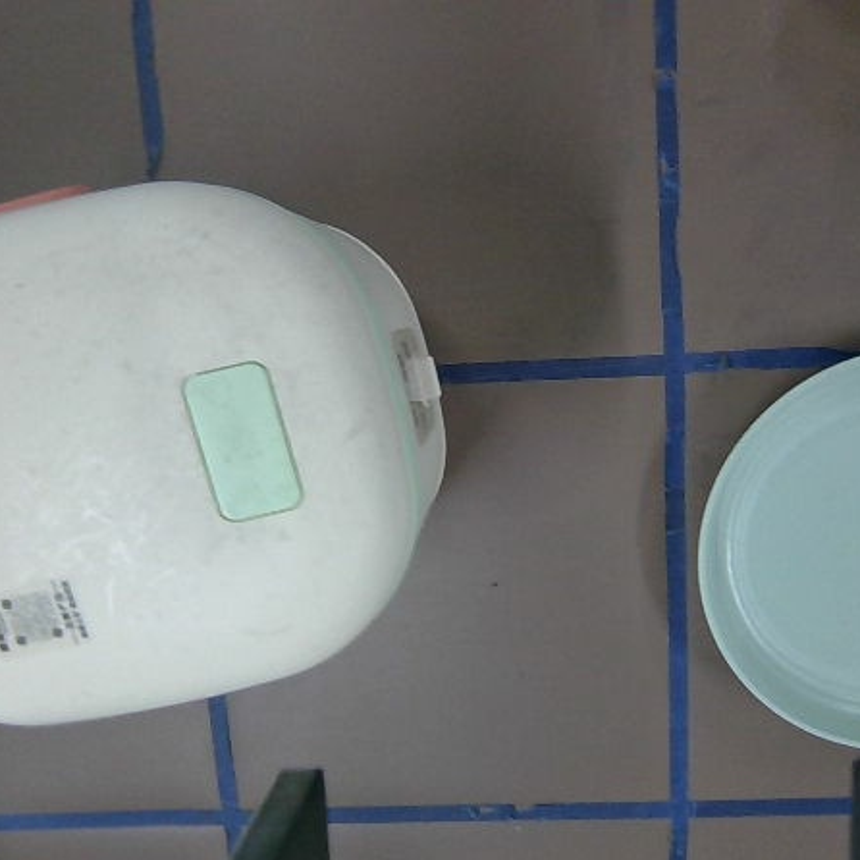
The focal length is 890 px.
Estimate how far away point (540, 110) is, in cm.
41.7
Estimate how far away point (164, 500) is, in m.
0.266
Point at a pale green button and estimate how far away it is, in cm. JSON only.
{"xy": [232, 403], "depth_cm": 26.1}
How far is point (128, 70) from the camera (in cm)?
42.1
